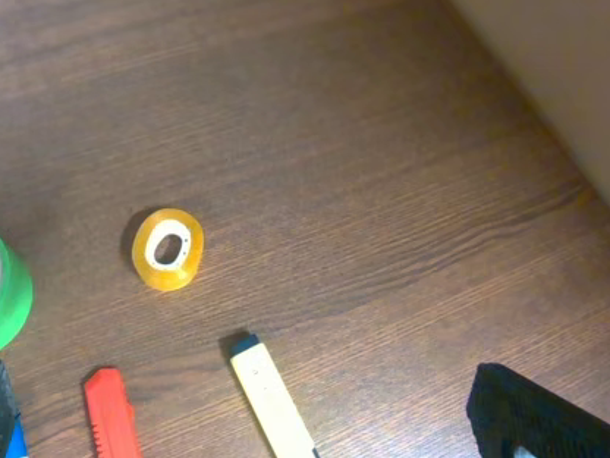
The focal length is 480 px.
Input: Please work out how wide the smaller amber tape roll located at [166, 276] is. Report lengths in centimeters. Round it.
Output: My estimate is 5 cm.
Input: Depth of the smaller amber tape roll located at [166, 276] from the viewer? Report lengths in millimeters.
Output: 341 mm, roughly.
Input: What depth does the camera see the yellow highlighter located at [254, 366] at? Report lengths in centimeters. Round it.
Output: Depth: 32 cm.
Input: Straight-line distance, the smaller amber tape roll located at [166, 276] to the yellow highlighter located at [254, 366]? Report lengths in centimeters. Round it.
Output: The distance is about 9 cm.
